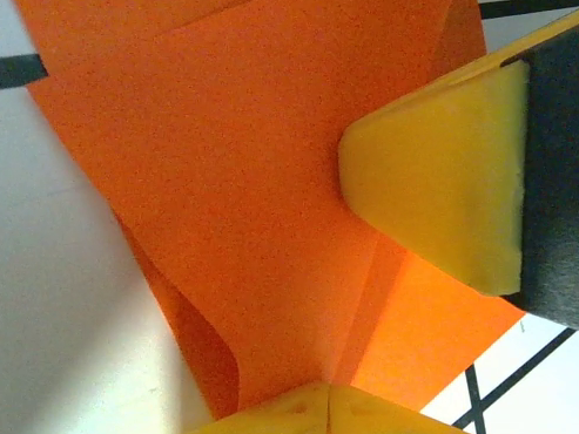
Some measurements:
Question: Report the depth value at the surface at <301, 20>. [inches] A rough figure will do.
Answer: about 3 inches

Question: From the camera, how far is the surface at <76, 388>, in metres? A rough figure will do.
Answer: about 0.07 metres

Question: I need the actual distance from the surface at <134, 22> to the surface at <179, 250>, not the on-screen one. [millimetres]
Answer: about 36 millimetres

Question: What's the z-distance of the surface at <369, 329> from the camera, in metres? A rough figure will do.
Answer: about 0.10 metres

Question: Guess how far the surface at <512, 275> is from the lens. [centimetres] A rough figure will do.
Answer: about 7 centimetres

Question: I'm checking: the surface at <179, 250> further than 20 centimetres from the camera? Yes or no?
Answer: no

